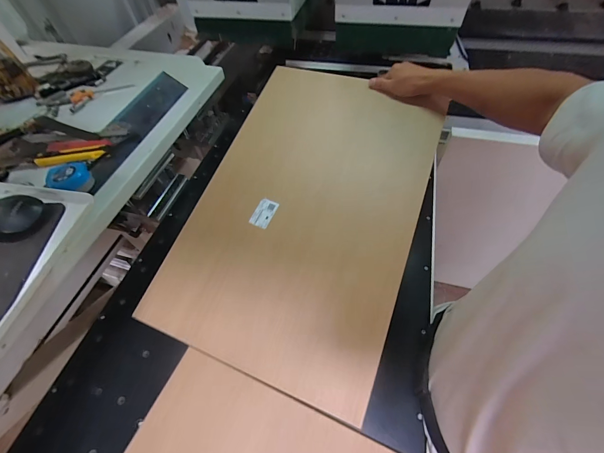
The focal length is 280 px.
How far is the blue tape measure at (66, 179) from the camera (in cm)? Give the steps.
Edge pixels: (45, 175), (94, 181)
True size ≈ 9.3 cm
Size in the image = sqrt((94 - 45)^2 + (181 - 175)^2) = 49 px
Distance = focal length * true size / size in the image = 280 * 9.3 / 49 = 53.1 cm
